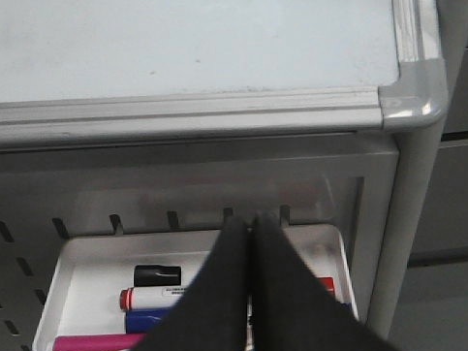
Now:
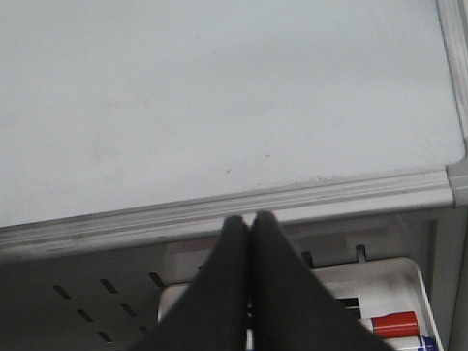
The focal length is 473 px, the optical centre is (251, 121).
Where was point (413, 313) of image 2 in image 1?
[331, 279]
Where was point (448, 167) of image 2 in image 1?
[379, 88]
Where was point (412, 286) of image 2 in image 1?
[333, 256]
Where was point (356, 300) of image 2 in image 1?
hidden
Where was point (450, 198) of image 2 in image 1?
[378, 118]
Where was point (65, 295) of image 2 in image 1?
out of view
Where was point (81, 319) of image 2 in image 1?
out of view
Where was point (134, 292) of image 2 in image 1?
[33, 241]
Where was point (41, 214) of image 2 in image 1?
out of view
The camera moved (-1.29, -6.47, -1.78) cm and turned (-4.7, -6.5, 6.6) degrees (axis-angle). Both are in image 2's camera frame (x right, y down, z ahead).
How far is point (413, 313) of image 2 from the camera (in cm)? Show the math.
In image 1: (331, 279)
Lens distortion: small
Without the rotation = (331, 279) rotated by (4.7, 6.5, -6.6) degrees = (401, 227)
Disparity in y = 227 - 313 = -86 px
Pixels from centre = 227 - 121 = 106 px
Depth = (focal length * move down - pixels from centre * move ahead) / disparity = (473 * (-6.47) - 106 * (-1.78)) / (-86) = (-3060.31 - (-188.68)) / (-86) = -2871.63 / (-86) = 33.4 cm
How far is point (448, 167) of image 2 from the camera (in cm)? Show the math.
In image 1: (379, 88)
Lens distortion: small
Without the rotation = (379, 88) rotated by (4.7, 6.5, -6.6) degrees = (433, 28)
Disparity in y = 28 - 167 = -139 px
Pixels from centre = 28 - 121 = -93 px
Depth = (focal length * move down - pixels from centre * move ahead) / disparity = (473 * (-6.47) - (-93) * (-1.78)) / (-139) = (-3060.31 - 165.54) / (-139) = -3225.85 / (-139) = 23.2 cm
